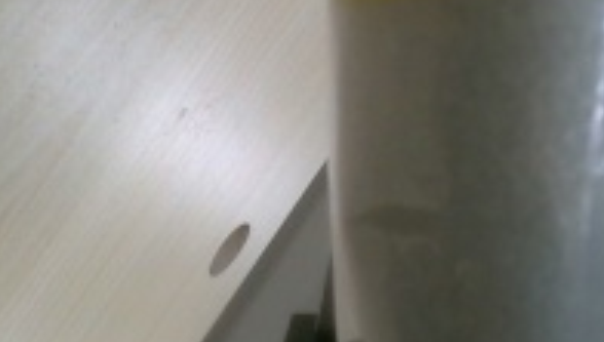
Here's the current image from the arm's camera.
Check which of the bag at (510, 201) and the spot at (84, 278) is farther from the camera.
the spot at (84, 278)
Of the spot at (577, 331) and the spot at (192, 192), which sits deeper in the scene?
the spot at (192, 192)
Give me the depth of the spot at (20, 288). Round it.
0.29 m
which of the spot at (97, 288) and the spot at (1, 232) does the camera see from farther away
the spot at (97, 288)
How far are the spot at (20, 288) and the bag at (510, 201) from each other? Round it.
0.27 m
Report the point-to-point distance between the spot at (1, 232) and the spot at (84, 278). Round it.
0.07 m
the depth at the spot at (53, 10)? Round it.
0.23 m
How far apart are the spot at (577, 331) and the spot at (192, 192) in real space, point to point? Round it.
0.32 m
